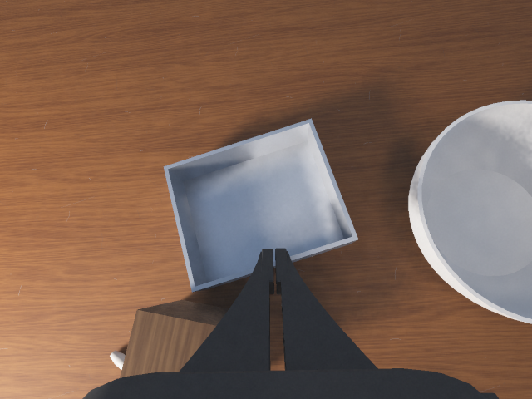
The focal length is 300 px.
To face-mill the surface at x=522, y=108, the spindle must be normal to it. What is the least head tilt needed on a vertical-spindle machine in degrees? 88
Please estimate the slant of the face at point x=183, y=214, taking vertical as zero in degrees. 0
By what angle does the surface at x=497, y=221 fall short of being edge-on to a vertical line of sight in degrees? 90
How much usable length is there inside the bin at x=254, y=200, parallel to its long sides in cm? 12
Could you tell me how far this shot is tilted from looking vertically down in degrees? 15
